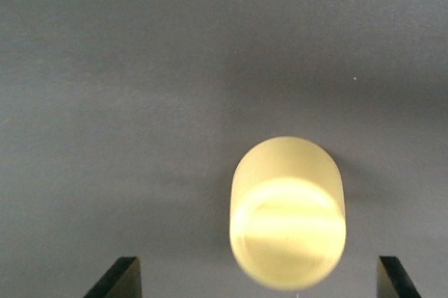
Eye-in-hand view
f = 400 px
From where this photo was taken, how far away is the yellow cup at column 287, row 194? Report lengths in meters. 0.188 meters
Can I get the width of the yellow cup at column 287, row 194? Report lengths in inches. 2.2 inches
